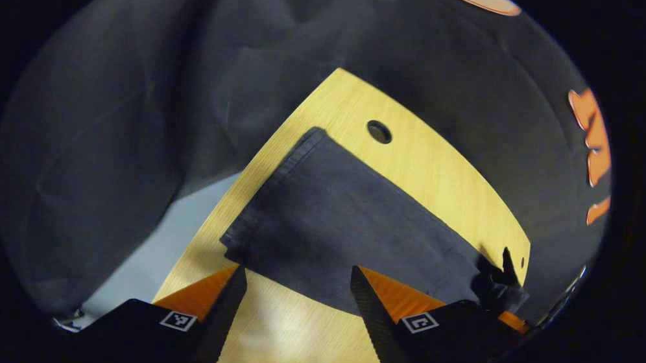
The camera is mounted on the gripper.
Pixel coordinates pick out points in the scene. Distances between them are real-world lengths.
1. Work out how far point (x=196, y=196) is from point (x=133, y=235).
0.377 m.
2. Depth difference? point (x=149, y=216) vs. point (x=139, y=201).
0.115 m.
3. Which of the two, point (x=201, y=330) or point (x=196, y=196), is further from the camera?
Point (x=196, y=196).
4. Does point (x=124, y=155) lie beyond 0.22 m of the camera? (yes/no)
Yes.
